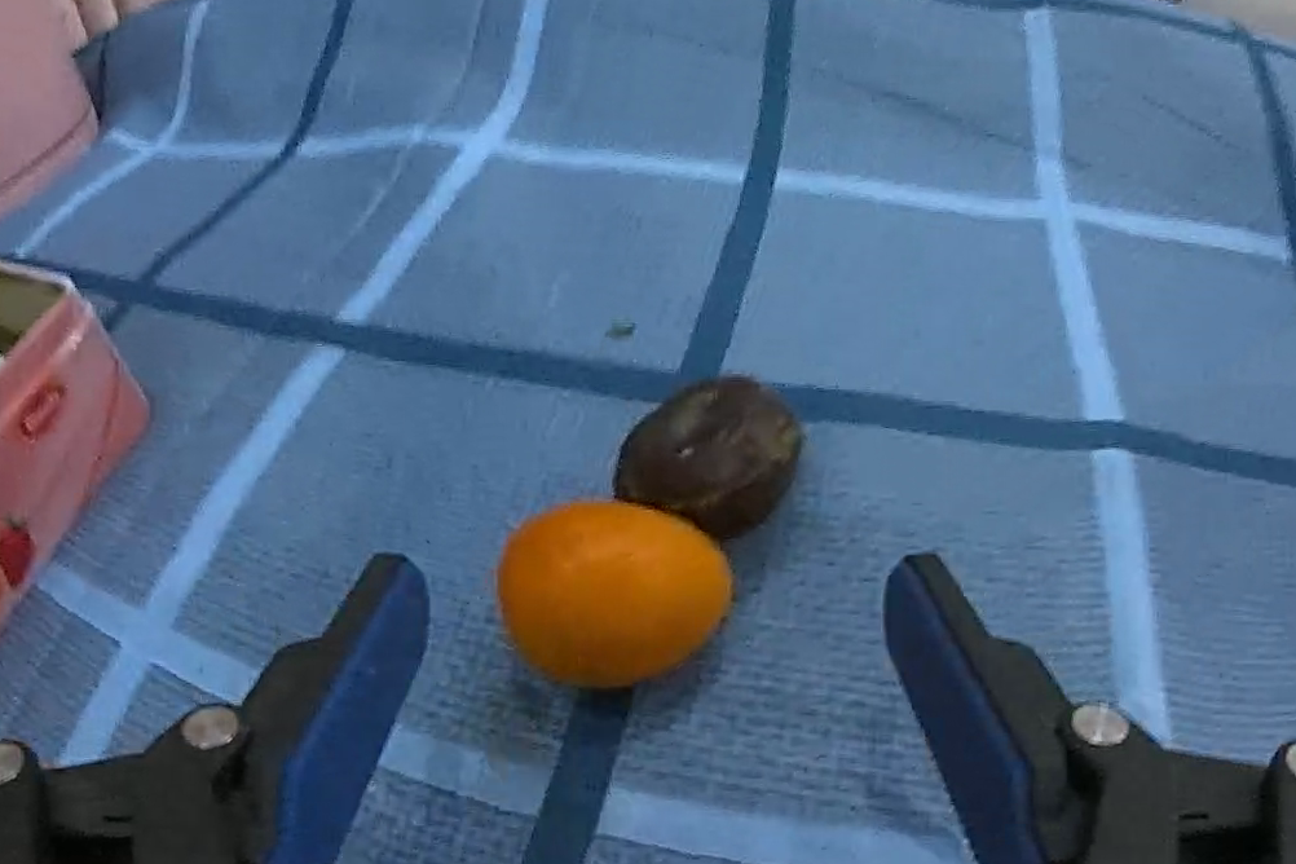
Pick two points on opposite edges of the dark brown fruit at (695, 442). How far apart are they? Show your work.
Actual size ≈ 3.4 cm
Edges: (641, 419), (790, 484)
Size in pixels = √((790 - 641)² + (484 - 419)²) = 163 px
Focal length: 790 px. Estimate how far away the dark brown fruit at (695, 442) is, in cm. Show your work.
Distance from the camera = focal length × actual size / size in pixels = 790 × 3.4 / 163 = 16.5 cm
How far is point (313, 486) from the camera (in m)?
0.181
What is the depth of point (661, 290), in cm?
22.7
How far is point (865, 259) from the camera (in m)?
0.233
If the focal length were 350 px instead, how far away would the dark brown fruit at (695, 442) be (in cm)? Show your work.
Distance from the camera = focal length × actual size / size in pixels = 350 × 3.4 / 163 = 7.3 cm
